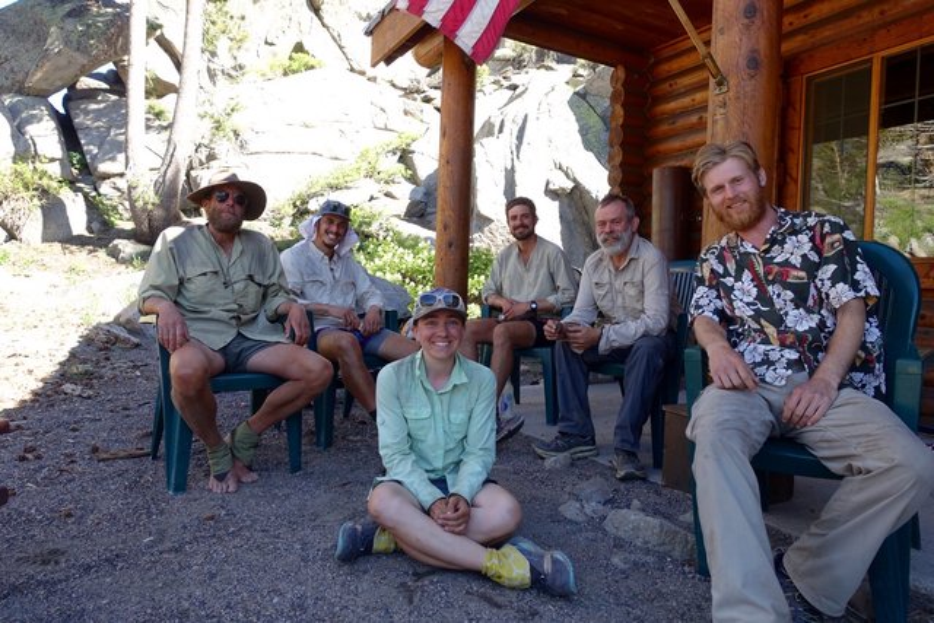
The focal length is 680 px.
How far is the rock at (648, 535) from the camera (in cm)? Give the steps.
Opposite edges: (604, 520), (693, 551)
True size ≈ 38.8 cm
Size in pixels = √((693 - 604)² + (551 - 520)²) = 94 px
Depth = focal length · true size / size in pixels = 680 · 38.8 / 94 = 280.7 cm
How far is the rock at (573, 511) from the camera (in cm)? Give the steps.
Opposite edges: (558, 510), (584, 510)
True size ≈ 12.2 cm
Size in pixels = 584 - 558 = 26 px
Depth = focal length · true size / size in pixels = 680 · 12.2 / 26 = 319.1 cm
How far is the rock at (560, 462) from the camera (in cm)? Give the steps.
Opposite edges: (543, 465), (572, 459)
True size ≈ 17.0 cm
Size in pixels = √((572 - 543)² + (465 - 459)²) = 30 px
Depth = focal length · true size / size in pixels = 680 · 17.0 / 30 = 385.3 cm
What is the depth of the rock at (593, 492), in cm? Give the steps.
Opposite edges: (572, 490), (613, 490)
True size ≈ 19.8 cm
Size in pixels = 613 - 572 = 41 px
Depth = focal length · true size / size in pixels = 680 · 19.8 / 41 = 328.4 cm
